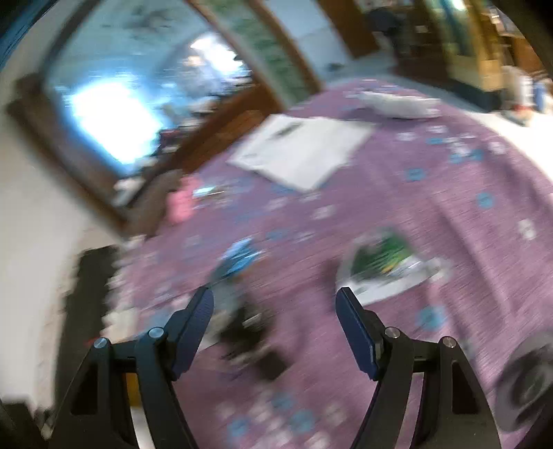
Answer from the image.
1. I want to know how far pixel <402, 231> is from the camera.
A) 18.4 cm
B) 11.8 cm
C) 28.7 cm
A
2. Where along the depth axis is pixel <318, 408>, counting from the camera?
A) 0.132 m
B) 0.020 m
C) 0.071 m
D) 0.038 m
A
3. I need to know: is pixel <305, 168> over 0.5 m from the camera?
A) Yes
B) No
B
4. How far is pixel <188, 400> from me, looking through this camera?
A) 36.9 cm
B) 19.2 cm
B
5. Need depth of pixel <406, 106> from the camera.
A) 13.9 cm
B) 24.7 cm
B
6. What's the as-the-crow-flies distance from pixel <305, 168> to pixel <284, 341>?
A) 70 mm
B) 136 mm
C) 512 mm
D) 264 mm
D
